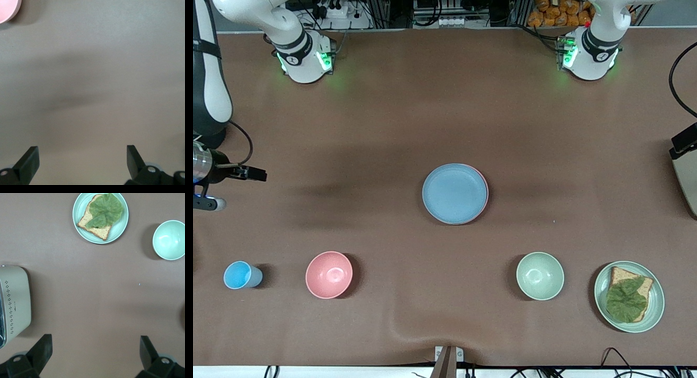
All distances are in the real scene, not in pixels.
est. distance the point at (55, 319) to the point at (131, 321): 31 cm
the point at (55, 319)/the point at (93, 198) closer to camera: The point at (93, 198)
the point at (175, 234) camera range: 52 cm
